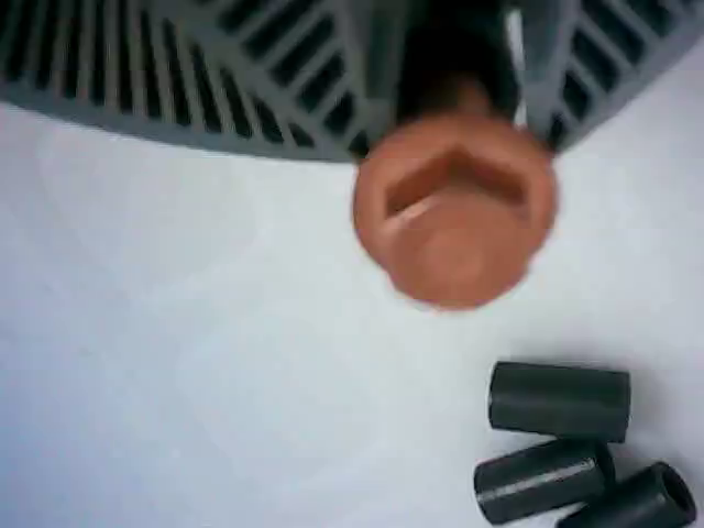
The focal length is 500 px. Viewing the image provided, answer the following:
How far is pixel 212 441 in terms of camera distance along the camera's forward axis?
0.228 meters

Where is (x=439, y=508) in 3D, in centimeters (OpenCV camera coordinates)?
(4.0, 11.4, 23.0)

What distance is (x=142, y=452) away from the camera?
22.2 centimetres

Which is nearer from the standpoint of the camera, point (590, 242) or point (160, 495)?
point (160, 495)

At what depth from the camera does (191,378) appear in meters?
0.238

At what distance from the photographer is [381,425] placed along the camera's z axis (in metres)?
0.242

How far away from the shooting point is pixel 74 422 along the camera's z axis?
0.223 metres

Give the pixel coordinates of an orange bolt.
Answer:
(453, 210)

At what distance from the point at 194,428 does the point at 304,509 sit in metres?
0.062

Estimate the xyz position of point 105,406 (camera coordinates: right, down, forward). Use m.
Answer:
(-0.112, 0.066, 0.227)

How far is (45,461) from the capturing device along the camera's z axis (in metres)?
0.214

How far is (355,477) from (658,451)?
0.523 ft

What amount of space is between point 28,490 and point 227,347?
0.327 feet

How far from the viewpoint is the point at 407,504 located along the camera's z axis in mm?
229

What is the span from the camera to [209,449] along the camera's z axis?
0.226 meters
